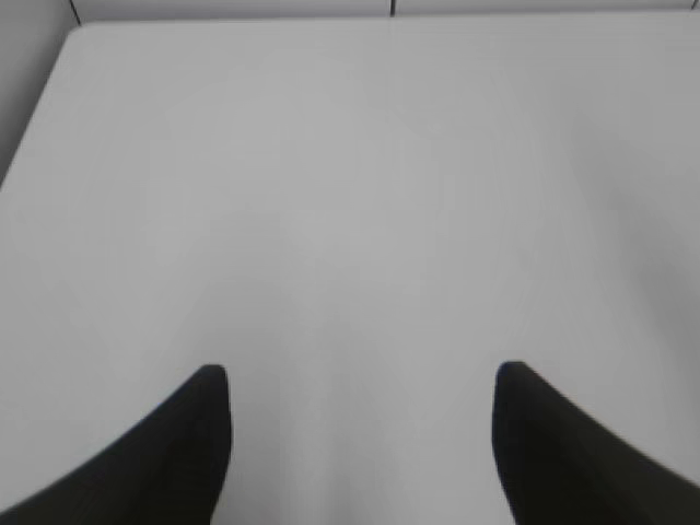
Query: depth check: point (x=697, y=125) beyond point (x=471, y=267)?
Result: Yes
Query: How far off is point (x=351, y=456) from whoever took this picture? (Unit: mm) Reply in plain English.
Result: Its depth is about 307 mm.
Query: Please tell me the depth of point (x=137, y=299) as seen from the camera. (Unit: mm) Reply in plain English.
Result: Its depth is about 375 mm.
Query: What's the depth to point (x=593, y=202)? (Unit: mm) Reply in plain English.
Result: Roughly 425 mm from the viewpoint.
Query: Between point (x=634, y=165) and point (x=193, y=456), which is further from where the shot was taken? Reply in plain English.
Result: Farther: point (x=634, y=165)
